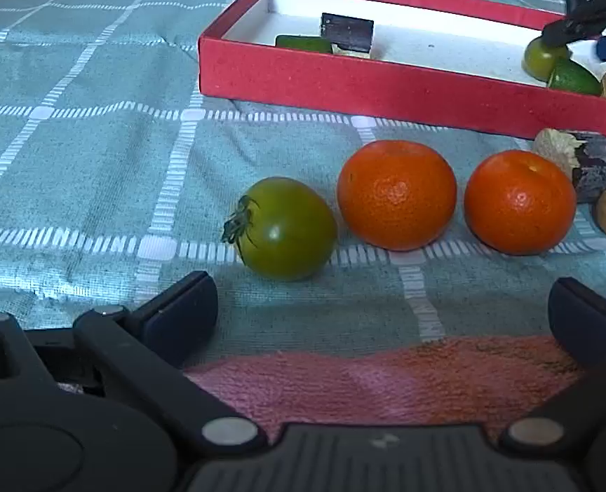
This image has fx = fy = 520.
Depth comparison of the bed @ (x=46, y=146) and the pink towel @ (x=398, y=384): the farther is the bed.
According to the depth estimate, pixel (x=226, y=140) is 24 cm from the camera.
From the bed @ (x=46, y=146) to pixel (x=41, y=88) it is 7 cm.
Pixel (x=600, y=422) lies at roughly 6 cm from the camera.
